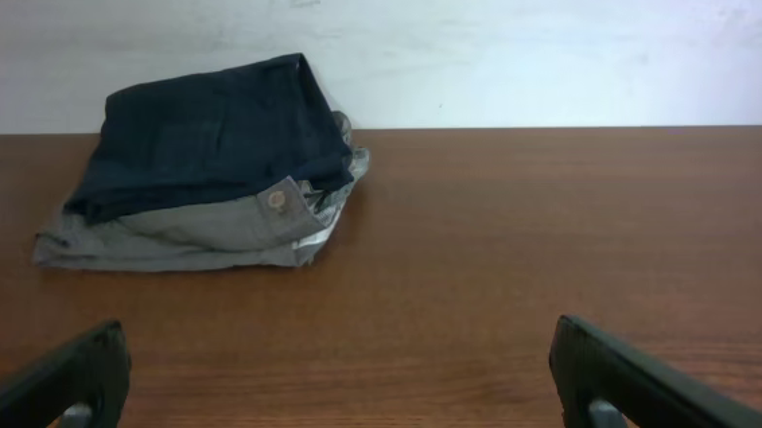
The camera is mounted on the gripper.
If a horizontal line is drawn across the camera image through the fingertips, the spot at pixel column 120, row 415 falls below it.
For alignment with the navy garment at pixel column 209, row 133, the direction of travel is left.
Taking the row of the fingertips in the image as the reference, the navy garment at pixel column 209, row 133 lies above it.
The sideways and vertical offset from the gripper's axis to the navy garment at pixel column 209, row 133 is 0.137 meters left and 0.076 meters down.
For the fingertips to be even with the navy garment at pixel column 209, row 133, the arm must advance 0.352 meters.
